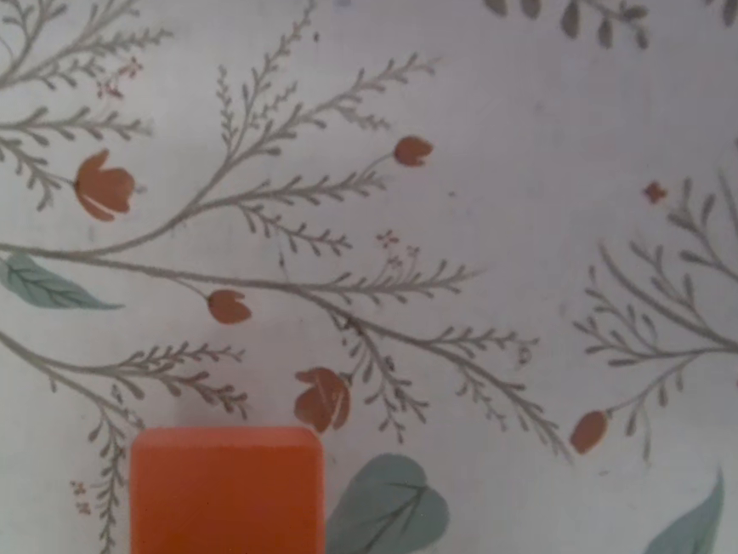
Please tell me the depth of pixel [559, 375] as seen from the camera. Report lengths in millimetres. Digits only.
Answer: 122
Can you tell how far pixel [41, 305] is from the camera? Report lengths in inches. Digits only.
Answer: 3.8
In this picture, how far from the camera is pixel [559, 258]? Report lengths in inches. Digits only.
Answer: 4.8
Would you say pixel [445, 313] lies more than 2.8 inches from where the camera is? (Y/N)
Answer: Y.
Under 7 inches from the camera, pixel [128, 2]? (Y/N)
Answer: Y.
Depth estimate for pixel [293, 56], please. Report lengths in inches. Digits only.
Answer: 4.3
